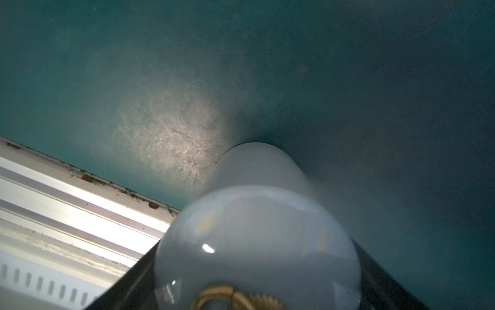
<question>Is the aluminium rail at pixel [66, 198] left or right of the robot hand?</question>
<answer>left</answer>
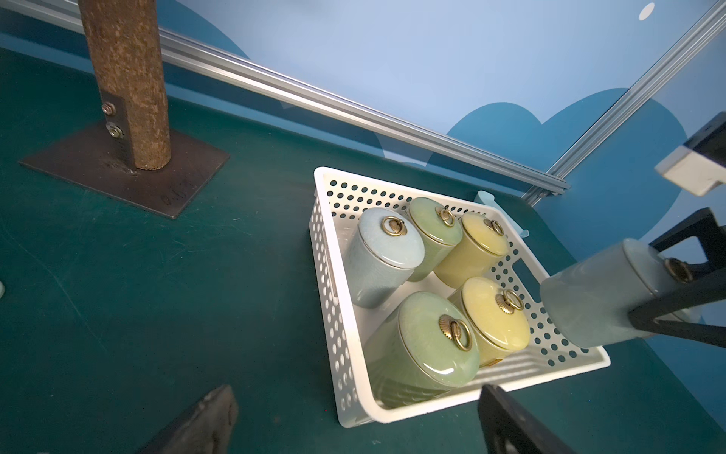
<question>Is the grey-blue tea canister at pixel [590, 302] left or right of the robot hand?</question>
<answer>right</answer>
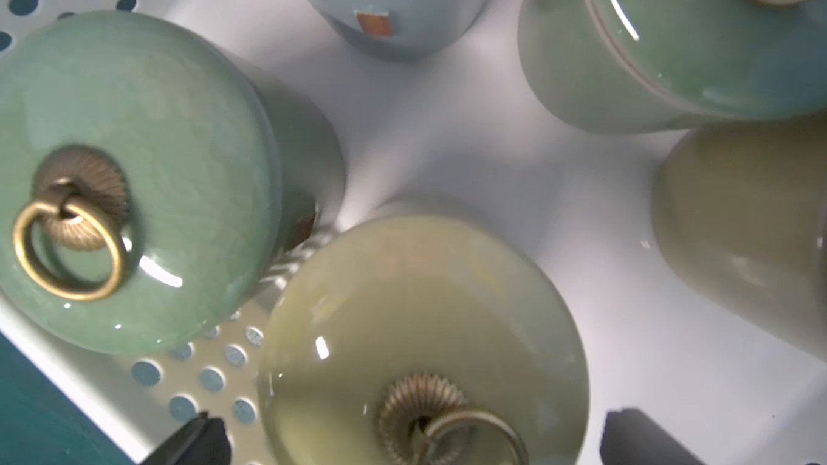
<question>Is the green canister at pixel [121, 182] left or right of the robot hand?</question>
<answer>left</answer>
